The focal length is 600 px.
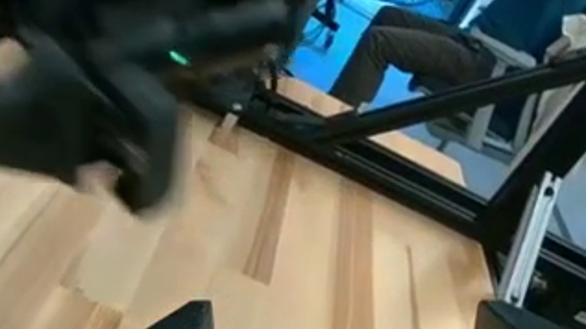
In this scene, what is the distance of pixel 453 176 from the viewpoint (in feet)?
2.47

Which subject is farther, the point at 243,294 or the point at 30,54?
the point at 243,294

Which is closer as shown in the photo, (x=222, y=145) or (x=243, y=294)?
(x=243, y=294)

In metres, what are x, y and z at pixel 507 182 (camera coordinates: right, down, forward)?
(0.230, 0.020, 0.640)

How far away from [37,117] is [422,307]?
0.38 meters

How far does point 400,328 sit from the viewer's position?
47.5 centimetres

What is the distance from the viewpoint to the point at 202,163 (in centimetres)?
53.5

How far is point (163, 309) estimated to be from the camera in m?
0.38

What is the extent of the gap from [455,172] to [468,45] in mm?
1281

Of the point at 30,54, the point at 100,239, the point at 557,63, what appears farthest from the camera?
the point at 557,63

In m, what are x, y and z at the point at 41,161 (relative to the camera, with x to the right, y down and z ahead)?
(-0.102, -0.001, 0.245)

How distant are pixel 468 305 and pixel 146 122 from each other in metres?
0.42

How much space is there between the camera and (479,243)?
65.9 cm

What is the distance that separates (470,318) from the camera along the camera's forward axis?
0.53 meters

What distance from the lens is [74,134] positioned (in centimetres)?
23.9

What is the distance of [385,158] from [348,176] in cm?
6.0

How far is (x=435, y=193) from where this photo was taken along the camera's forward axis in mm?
687

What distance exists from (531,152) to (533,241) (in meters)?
0.09

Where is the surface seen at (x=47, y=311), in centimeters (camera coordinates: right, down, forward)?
(-14.2, 8.5, 33.9)

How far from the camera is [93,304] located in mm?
358

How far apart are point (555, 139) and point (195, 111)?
0.36 m

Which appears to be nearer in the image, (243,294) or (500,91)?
(243,294)

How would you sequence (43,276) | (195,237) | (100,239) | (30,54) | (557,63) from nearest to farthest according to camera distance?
(30,54), (43,276), (100,239), (195,237), (557,63)
